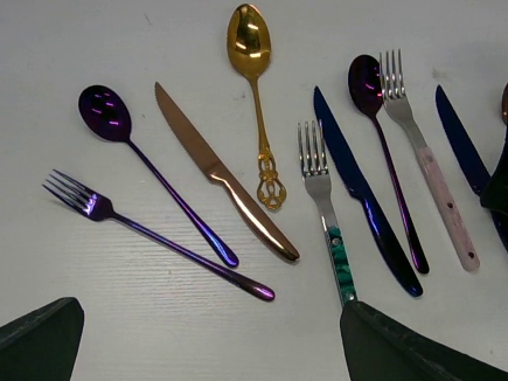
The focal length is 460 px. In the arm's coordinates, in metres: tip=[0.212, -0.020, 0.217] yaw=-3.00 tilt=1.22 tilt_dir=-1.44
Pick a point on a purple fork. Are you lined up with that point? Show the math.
Purple fork: at (157, 233)
Where the gripper would land if lowered straight down: (216, 370)
Gap right in the picture ≈ -0.052 m
Gap up in the picture ≈ 0.113 m
Picture right, in the arm's axes = (cos(yaw), sin(yaw)) = (cos(-3.00), sin(-3.00)) = (-0.990, -0.141)
Picture up, in the arm's axes = (-sin(yaw), cos(yaw)) = (0.141, -0.990)
Move = gap right × picture right + gap up × picture up = -0.052 × (-0.990, -0.141) + 0.113 × (0.141, -0.990) = (0.067, -0.105) m
Target = tip + move = (0.212, -0.020) + (0.067, -0.105) = (0.279, -0.125) m
Length of the move = √(0.067² + (-0.105)²) = 0.125 m
Lined up (within 0.02 m)? 0.125 ≥ 0.02, so no
